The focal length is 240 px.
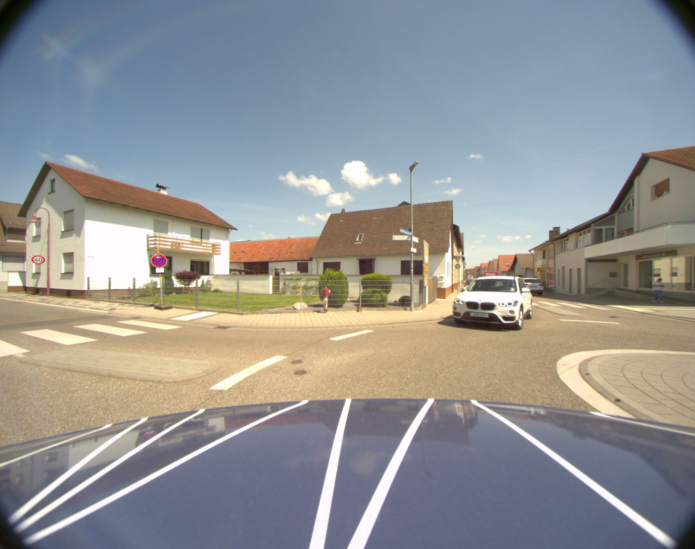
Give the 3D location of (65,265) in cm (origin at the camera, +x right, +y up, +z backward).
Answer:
(-1877, 77, -1619)

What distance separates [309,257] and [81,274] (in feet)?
48.8

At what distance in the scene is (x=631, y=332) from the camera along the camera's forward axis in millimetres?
7361

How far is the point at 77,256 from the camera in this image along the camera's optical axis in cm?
1517

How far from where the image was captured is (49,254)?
17.1 metres

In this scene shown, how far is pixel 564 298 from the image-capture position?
20.6m

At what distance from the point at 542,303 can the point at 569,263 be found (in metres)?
19.1

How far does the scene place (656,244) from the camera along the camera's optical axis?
14430mm

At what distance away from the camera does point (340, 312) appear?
10.6 meters

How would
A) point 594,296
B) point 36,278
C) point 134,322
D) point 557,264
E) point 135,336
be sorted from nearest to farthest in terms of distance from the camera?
point 135,336
point 134,322
point 36,278
point 594,296
point 557,264

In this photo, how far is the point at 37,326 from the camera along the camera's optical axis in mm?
8141

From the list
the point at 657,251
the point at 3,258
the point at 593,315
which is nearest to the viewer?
the point at 593,315

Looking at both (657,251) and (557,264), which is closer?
(657,251)

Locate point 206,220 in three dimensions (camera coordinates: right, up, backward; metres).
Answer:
(-12.78, 5.08, -21.89)

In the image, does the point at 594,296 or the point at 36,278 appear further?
the point at 594,296

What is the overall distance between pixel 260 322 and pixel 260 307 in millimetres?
2647

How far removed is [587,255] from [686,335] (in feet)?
68.3

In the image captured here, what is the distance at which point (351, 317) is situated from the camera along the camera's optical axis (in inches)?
374

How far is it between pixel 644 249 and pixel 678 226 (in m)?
3.06

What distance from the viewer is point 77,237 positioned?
15.2 metres

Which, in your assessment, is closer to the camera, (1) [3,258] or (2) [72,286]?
(2) [72,286]

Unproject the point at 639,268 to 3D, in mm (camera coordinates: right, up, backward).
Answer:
(26070, 762, -21872)

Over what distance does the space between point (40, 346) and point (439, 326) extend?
10672 millimetres
